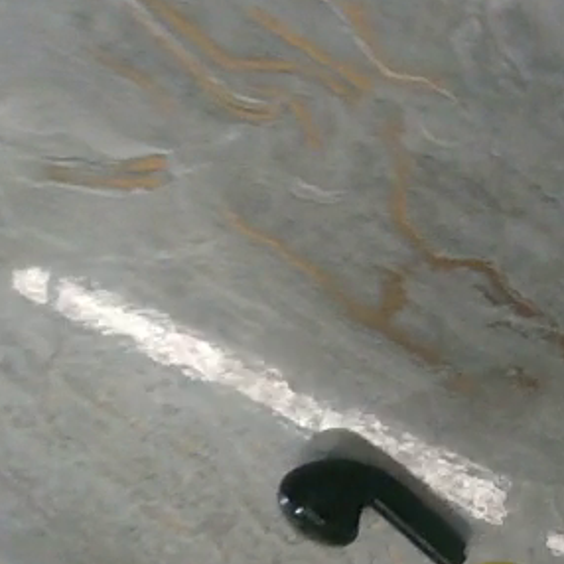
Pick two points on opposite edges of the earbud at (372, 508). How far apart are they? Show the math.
True size ≈ 3.0 cm
Edge pixels: (278, 488), (454, 527)
Size in pixels = √((454 - 278)² + (527 - 488)²) = 180 px
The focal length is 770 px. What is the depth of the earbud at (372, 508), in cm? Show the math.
Distance = focal length · true size / size in pixels = 770 · 3.0 / 180 = 12.8 cm
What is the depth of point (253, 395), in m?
0.136
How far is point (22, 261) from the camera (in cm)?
14.2
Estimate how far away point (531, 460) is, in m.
0.125
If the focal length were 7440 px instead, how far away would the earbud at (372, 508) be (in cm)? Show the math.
Distance = focal length · true size / size in pixels = 7440 · 3.0 / 180 = 124.0 cm
